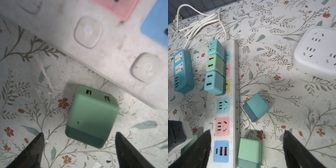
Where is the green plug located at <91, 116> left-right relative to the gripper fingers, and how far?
In the left-right direction, the green plug located at <91, 116> is displaced from the claw by 1.1 centimeters right.
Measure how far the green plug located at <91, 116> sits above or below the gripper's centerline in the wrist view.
Relative to where the jaws point in the wrist view, the green plug located at <91, 116> is 2.8 centimeters up.
